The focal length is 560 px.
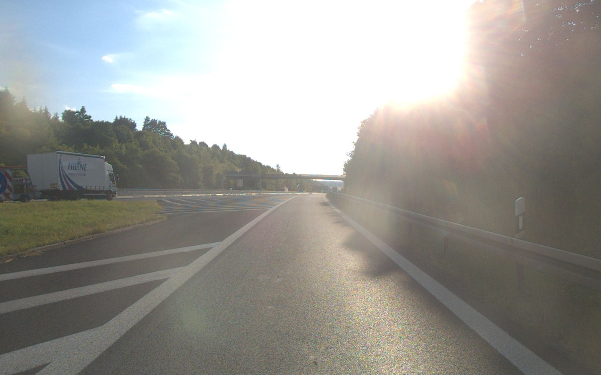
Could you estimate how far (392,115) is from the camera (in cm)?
5009

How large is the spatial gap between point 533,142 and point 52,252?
1493 centimetres

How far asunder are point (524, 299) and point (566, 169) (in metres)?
10.4

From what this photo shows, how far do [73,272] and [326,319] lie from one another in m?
5.05

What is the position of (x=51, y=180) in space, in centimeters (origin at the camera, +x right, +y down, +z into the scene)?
(-1860, -51, 4203)

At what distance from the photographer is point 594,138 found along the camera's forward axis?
13760mm

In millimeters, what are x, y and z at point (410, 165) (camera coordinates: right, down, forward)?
(7482, -1390, 38146)

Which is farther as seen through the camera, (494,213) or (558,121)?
(494,213)

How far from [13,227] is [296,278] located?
9.12 m

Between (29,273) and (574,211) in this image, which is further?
(574,211)

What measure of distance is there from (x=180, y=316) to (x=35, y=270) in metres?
4.33

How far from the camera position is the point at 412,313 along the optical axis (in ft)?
22.0

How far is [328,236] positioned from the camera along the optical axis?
52.8 ft

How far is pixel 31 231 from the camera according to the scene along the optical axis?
45.4ft

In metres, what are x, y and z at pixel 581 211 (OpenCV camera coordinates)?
(6.37, 0.53, 12.70)

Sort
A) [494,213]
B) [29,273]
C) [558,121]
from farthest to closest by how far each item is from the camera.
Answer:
1. [494,213]
2. [558,121]
3. [29,273]

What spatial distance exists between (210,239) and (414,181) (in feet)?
82.0

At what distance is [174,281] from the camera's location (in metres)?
8.44

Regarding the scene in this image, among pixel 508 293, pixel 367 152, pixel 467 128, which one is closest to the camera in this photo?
pixel 508 293

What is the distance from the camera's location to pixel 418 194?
96.5ft

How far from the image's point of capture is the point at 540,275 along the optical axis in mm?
7501

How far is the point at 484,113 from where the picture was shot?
2265cm
